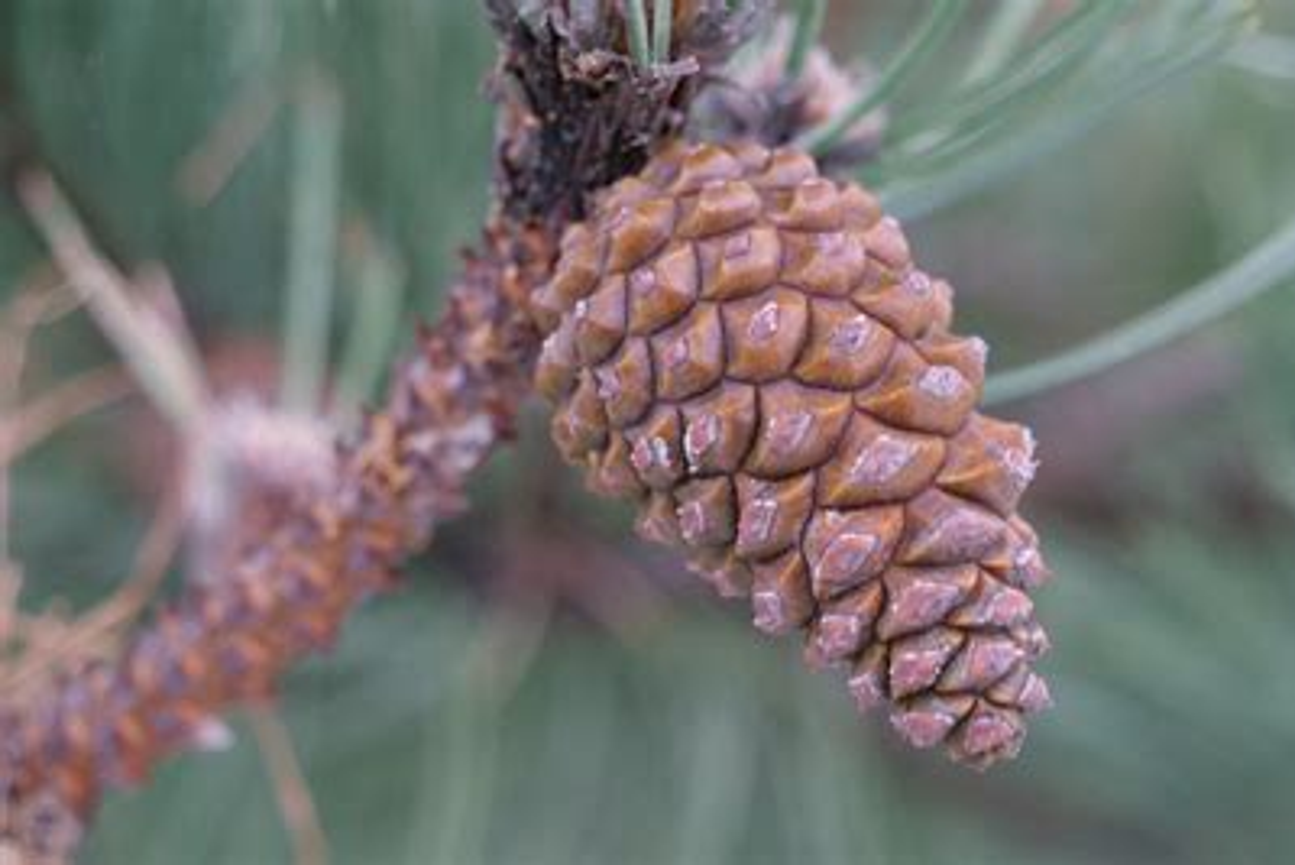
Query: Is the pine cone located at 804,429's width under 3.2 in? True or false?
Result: true
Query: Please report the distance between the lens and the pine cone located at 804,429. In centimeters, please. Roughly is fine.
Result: 28
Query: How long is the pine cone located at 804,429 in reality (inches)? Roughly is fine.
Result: 3
